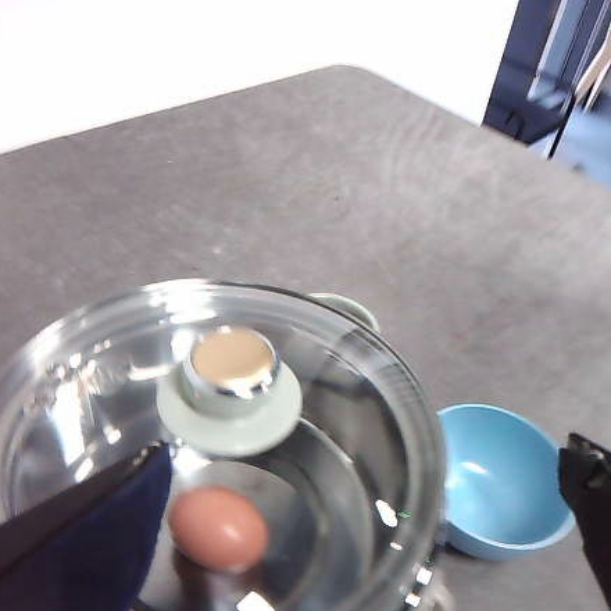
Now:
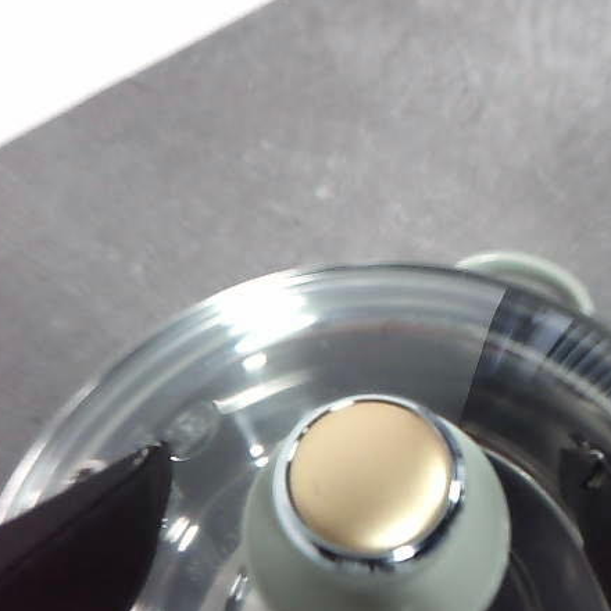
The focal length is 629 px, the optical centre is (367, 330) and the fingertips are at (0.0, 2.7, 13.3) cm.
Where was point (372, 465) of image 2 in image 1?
[235, 358]
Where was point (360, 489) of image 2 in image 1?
[228, 366]
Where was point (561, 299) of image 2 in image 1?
[359, 320]
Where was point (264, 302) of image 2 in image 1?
[178, 297]
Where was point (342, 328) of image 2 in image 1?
[229, 322]
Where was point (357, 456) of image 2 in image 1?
[229, 354]
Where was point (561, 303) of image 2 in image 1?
[357, 321]
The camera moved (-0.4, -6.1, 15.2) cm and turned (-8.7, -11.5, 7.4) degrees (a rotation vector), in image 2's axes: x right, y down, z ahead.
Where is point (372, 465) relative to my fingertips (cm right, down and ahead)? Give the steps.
Same point in image 1: (235, 358)
Lens distortion: small
Without the rotation = (235, 358) rotated by (8.7, 11.5, -7.4) degrees = (361, 271)
Disparity in y = 271 - 465 = -194 px
Pixels from centre = 271 - 330 = -59 px
Depth = (focal length * move down - pixels from centre * move ahead) / disparity = (629 * (-6.1) - (-59) * 15.2) / (-194) = (-3836.9 - (-896.8)) / (-194) = -2940.1 / (-194) = 15.2 cm
Right of the camera = (x - centre x) * depth / focal length = (372 - 367) * 15.2 / 629 = 0.1 cm
Down from the camera = (y - centre y) * depth / focal length = (465 - 330) * 15.2 / 629 = 3.3 cm
Offset = (right, down, depth) - fingertips = (0.1, 3.3, 15.2) - (0.0, 2.7, 13.3) = (0.1, 0.6, 1.9) cm
Would closing now pinch that exact spot? no
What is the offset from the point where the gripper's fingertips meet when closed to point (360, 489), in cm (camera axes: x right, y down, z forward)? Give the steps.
Same point in image 1: (228, 366)
Lens distortion: small
Without the rotation = (228, 366) rotated by (8.7, 11.5, -7.4) degrees = (356, 280)
Disparity in y = 280 - 489 = -209 px
Pixels from centre = 280 - 330 = -50 px
Depth = (focal length * move down - pixels from centre * move ahead) / disparity = (629 * (-6.1) - (-50) * 15.2) / (-209) = (-3836.9 - (-760)) / (-209) = -3076.9 / (-209) = 14.7 cm
Right of the camera = (x - centre x) * depth / focal length = (360 - 367) * 14.7 / 629 = -0.2 cm
Down from the camera = (y - centre y) * depth / focal length = (489 - 330) * 14.7 / 629 = 3.7 cm
Offset = (right, down, depth) - fingertips = (-0.2, 3.7, 14.7) - (0.0, 2.7, 13.3) = (-0.2, 1.0, 1.4) cm
Would closing now pinch that exact spot? maybe
